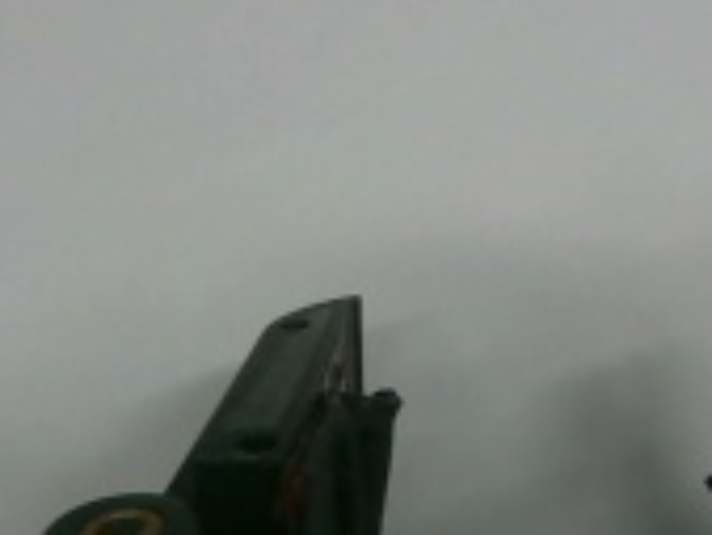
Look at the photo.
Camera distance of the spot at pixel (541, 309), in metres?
0.132 metres.
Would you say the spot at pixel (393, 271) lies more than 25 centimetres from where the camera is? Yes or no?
No.
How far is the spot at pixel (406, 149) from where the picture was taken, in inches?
6.0 inches.
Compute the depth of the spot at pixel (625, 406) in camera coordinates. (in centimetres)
12.3 centimetres.
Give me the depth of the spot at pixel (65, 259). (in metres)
0.145 metres.
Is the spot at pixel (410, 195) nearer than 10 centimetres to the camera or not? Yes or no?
No.
